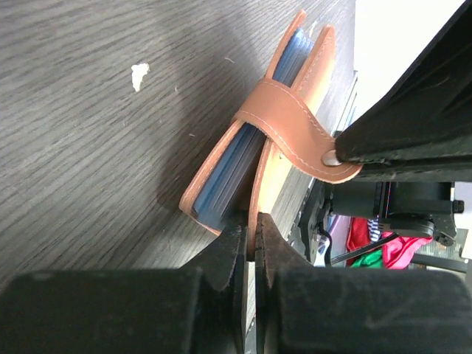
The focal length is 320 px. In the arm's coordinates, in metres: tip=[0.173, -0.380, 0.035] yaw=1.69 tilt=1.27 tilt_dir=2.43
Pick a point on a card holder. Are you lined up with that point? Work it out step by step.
Card holder: at (272, 177)
Where the gripper would land if lowered vertically: (208, 212)
Offset right in the picture ≈ 0.003 m
Offset up in the picture ≈ 0.020 m
Picture right, in the arm's axes = (cos(yaw), sin(yaw)) = (cos(1.69), sin(1.69)) = (-0.119, 0.993)
Picture up, in the arm's axes = (-sin(yaw), cos(yaw)) = (-0.993, -0.119)
Move = offset right × picture right + offset up × picture up = 0.003 × (-0.119, 0.993) + 0.020 × (-0.993, -0.119) = (-0.020, 0.001) m
Goal = tip + move = (0.173, -0.380) + (-0.020, 0.001) = (0.153, -0.379) m
Distance to move = √((-0.020)² + 0.001²) = 0.02002 m
Lined up (within 0.02 m)? 0.02002 ≥ 0.02, so no
